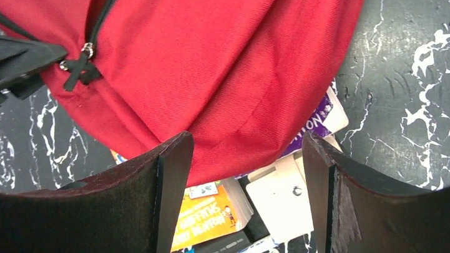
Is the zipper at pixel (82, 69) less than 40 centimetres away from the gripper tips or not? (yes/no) Yes
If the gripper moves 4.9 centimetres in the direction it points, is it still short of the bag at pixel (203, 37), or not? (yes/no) Yes
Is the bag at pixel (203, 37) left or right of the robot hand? Left
